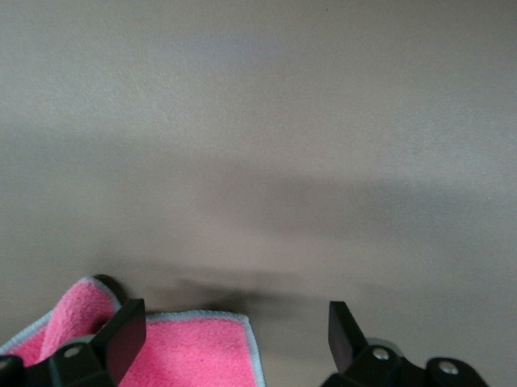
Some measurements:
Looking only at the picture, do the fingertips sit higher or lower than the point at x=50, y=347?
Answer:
Higher.
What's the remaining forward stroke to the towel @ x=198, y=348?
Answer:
About 1.9 centimetres.
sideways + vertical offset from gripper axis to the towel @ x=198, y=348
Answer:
Left by 2.6 centimetres and down by 3.5 centimetres.
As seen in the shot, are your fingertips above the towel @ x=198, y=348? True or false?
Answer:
True.
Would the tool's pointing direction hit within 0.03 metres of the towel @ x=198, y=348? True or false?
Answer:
False.
